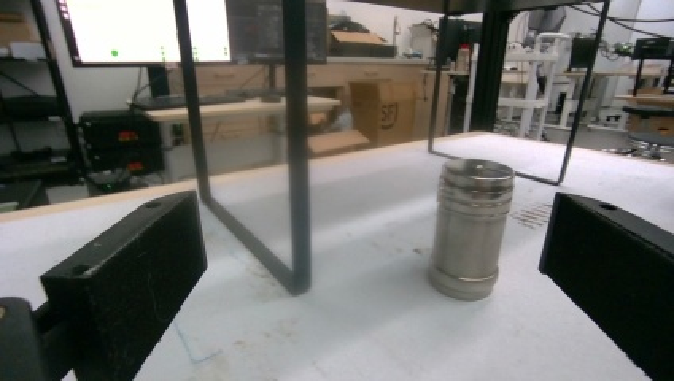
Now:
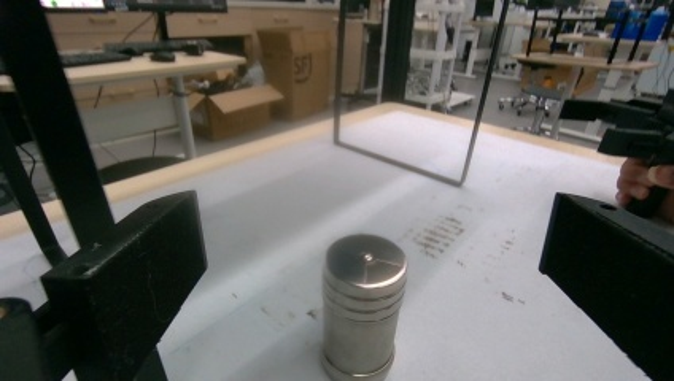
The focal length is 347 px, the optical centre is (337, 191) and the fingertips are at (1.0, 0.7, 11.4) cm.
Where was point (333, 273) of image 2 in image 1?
[450, 172]
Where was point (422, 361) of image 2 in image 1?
[524, 290]
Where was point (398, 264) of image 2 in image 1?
[506, 171]
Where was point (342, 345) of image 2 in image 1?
[453, 245]
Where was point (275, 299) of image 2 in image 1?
[384, 240]
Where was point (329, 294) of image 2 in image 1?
[446, 194]
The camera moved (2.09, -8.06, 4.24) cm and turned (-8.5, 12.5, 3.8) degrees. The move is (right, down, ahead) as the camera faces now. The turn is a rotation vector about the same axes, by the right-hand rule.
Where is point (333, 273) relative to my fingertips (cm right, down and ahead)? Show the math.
Same point in image 1: (450, 172)
Lens distortion: small
Corrected for the turn = (450, 172) rotated by (8.5, -12.5, -3.8) degrees = (369, 117)
Disparity in y = 117 - 273 = -156 px
Pixels from centre = 117 - 191 = -74 px
Depth = (focal length × move down - pixels from centre × move ahead) / disparity = (347 × (-8.06) - (-74) × 4.24) / (-156) = (-2796.82 - (-313.76)) / (-156) = -2483.06 / (-156) = 15.9 cm
Right of the camera = (x - centre x) × depth / focal length = (333 - 337) × 15.9 / 347 = -0.2 cm
Down from the camera = (y - centre y) × depth / focal length = (273 - 191) × 15.9 / 347 = 3.8 cm
Offset = (right, down, depth) - fingertips = (-0.2, 3.8, 15.9) - (1.0, 0.7, 11.4) = (-1.2, 3.1, 4.5) cm
Between the fingers? no
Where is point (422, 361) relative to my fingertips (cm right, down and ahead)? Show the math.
Same point in image 1: (524, 290)
Lens distortion: small
Corrected for the turn = (524, 290) rotated by (8.5, -12.5, -3.8) degrees = (435, 221)
Disparity in y = 221 - 361 = -140 px
Pixels from centre = 221 - 191 = 30 px
Depth = (focal length × move down - pixels from centre × move ahead) / disparity = (347 × (-8.06) - 30 × 4.24) / (-140) = (-2796.82 - 127.2) / (-140) = -2924.02 / (-140) = 20.9 cm
Right of the camera ≈ 5.1 cm
Down from the camera ≈ 10.4 cm
Offset = (right, down, depth) - fingertips = (5.1, 10.4, 20.9) - (1.0, 0.7, 11.4) = (4.1, 9.7, 9.5) cm
Between the fingers? no
